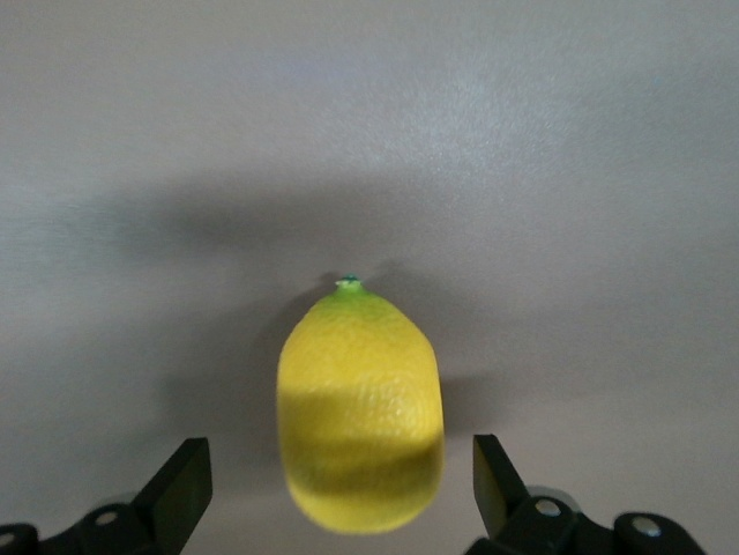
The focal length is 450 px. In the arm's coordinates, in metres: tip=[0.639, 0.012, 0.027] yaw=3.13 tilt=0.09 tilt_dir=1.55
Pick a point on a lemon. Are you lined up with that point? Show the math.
Lemon: pixel (361, 412)
Spot straight below the gripper: (343, 442)
Offset right in the image ≈ 0.007 m
Offset up in the image ≈ 0.025 m
Image right, in the arm's axes = (cos(yaw), sin(yaw)) = (cos(3.13), sin(3.13)) = (-1.000, 0.012)
Image up, in the arm's axes = (-sin(yaw), cos(yaw)) = (-0.012, -1.000)
Move = offset right × image right + offset up × image up = 0.007 × (-1.000, 0.012) + 0.025 × (-0.012, -1.000) = (-0.007, -0.025) m
Target = tip + move = (0.639, 0.012) + (-0.007, -0.025) = (0.632, -0.013) m
Length of the move = √((-0.007)² + (-0.025)²) = 0.026 m
Lined up (within 0.02 m)? 0.026 ≥ 0.02, so no
